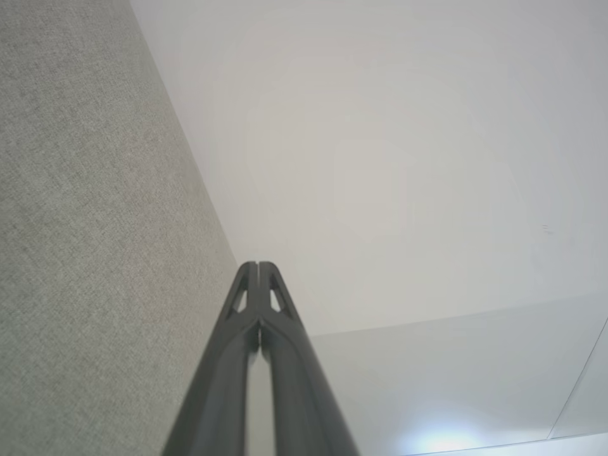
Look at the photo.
Input: Estimate the camera's range to the spot at x=94, y=158. Answer in inches.
Output: 8 in
Input: The spot at x=42, y=194 — depth? Answer in inches.
Output: 6 in
Input: Depth reading at the spot at x=106, y=313? Answer in inches.
Output: 7 in
Input: How do the spot at x=119, y=122 and the spot at x=9, y=36 compare, which is closer to the camera?
Output: the spot at x=9, y=36
Input: How far are the spot at x=55, y=115 and the spot at x=134, y=300 from each other? Answer in inches.
Output: 5 in
Input: How far do you reckon the spot at x=119, y=122 is from the spot at x=42, y=194? Answer in inches.
Output: 4 in
